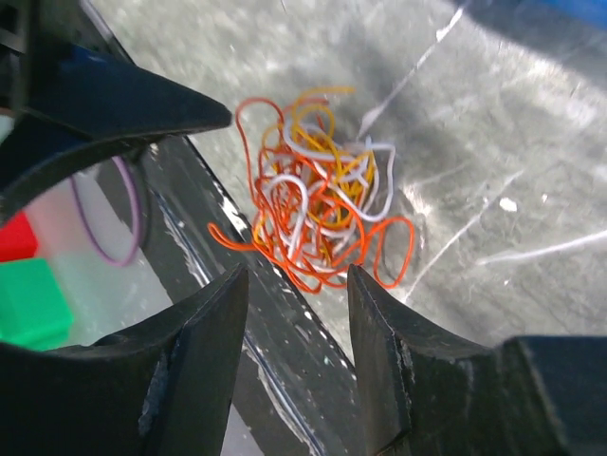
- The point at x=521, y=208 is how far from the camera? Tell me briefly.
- The point at x=521, y=208 sits about 0.176 metres away.
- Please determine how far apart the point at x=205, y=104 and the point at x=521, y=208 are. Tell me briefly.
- roughly 0.166 metres
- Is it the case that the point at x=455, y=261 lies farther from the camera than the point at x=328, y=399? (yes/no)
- no
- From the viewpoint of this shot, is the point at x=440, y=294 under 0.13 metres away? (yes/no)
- no
